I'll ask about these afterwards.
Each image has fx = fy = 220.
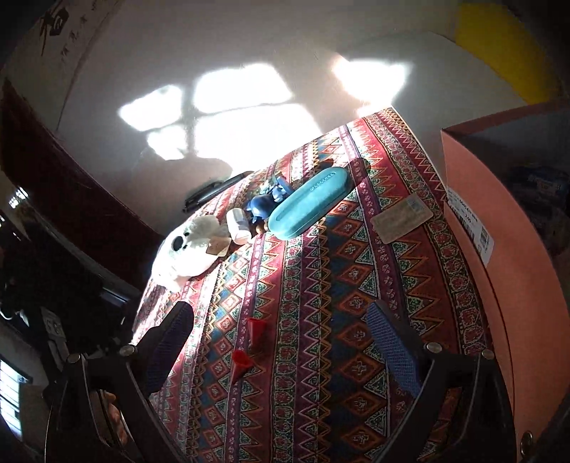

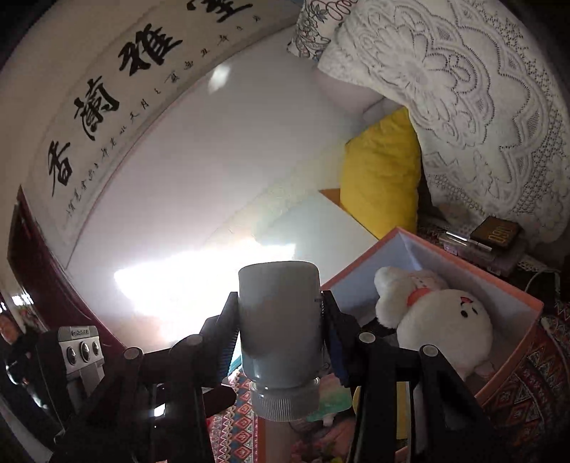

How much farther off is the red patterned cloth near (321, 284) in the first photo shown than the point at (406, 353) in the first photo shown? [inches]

8.6

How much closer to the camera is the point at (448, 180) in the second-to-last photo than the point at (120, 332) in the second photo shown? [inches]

30.9

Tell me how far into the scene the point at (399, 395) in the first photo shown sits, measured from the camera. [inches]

5.8

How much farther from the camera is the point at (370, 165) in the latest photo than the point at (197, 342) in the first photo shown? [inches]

6.1

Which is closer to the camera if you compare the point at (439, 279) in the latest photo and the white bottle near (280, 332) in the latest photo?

white bottle near (280, 332) in the latest photo

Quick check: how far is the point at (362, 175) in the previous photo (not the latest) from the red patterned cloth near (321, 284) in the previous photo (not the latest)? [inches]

8.2

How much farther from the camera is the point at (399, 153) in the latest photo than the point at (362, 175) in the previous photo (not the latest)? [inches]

3.1

